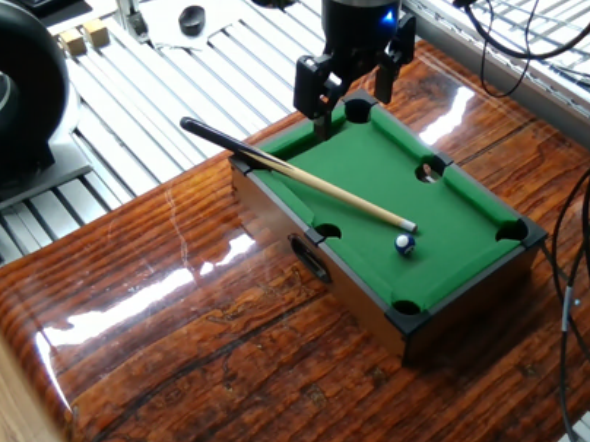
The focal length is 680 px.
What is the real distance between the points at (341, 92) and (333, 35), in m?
0.060
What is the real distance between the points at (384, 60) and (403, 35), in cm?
3.8
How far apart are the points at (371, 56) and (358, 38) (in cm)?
5.8
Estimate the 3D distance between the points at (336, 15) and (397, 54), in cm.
13.1
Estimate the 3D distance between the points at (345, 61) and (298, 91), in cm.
5.4
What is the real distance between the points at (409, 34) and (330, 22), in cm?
11.0
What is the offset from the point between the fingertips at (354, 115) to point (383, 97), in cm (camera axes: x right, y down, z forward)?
3.3, -2.4, 1.3
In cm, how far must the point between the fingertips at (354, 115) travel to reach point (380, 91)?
4.4
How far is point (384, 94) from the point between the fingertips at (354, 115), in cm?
4.4
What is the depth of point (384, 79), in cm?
73.8
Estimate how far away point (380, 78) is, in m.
0.742
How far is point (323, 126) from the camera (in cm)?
70.6
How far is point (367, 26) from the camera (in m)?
0.613
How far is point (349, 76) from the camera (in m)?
0.666
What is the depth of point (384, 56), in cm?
68.4
